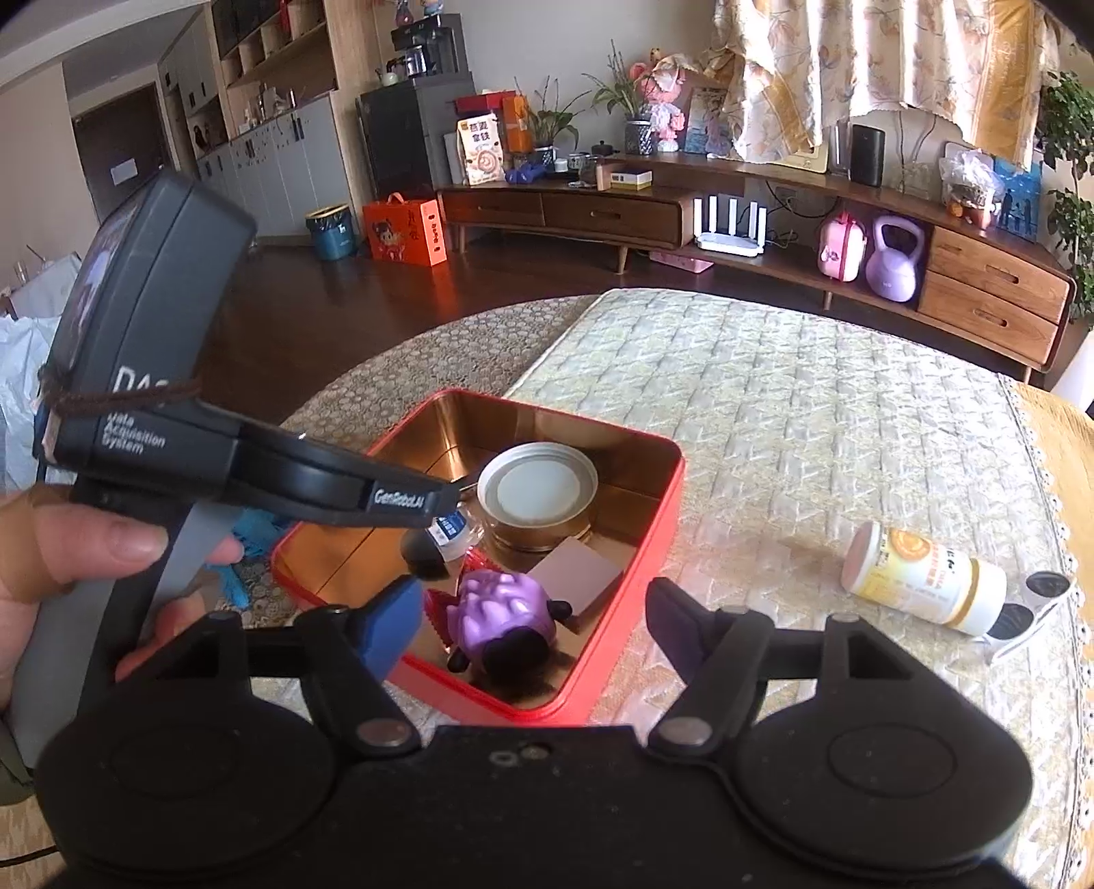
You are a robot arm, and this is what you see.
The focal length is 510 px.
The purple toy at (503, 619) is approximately 5.4cm in width.
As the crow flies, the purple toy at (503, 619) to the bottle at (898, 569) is 21.5cm.
